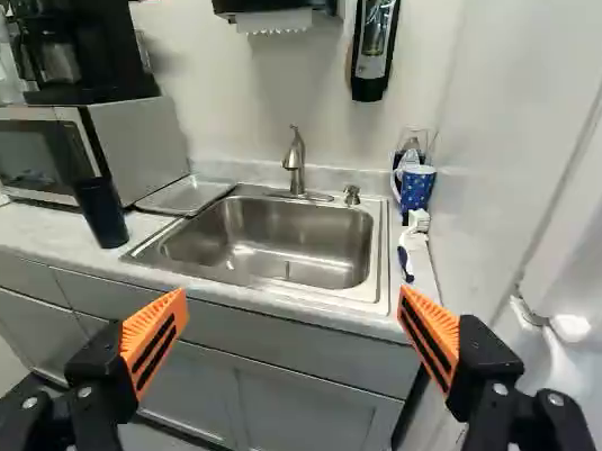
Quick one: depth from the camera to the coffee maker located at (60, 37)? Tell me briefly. Somewhere near 69.5 centimetres.
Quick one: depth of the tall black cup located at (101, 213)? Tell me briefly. Somewhere near 59.6 centimetres.
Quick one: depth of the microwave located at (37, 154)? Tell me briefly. Somewhere near 74.1 centimetres.
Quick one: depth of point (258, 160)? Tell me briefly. Somewhere near 101.6 centimetres.
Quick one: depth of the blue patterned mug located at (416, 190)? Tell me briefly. Somewhere near 74.0 centimetres.
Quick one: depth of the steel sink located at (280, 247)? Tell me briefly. Somewhere near 94.8 centimetres.
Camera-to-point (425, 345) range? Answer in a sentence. It's roughly 14.4 centimetres from the lens.
